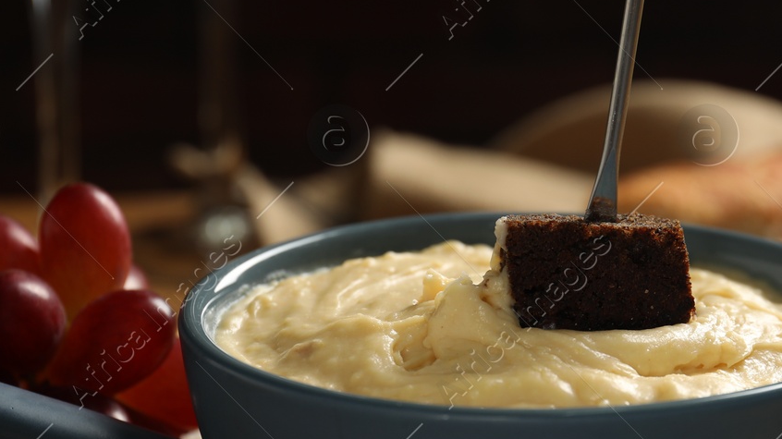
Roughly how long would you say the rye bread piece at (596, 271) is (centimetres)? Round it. Maybe 3cm.
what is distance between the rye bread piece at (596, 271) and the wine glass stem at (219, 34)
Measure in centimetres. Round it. Around 23cm.
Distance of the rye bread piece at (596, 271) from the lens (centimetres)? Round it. The depth is 33cm.
